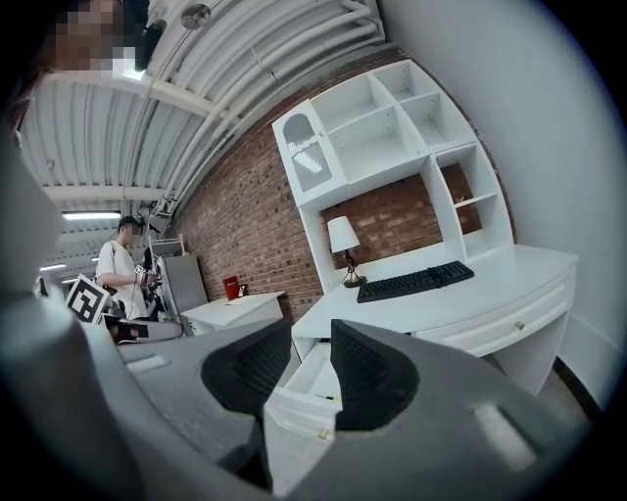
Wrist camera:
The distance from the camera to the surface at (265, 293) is 1.43 m.
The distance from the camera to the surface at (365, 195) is 0.92 m.
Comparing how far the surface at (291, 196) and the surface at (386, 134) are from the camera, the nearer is the surface at (386, 134).
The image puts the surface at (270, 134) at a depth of 1.21 m.
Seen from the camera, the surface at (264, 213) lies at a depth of 1.33 m.
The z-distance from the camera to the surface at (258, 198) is 1.35 m.
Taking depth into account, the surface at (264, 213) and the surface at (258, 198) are 0.18 m apart.
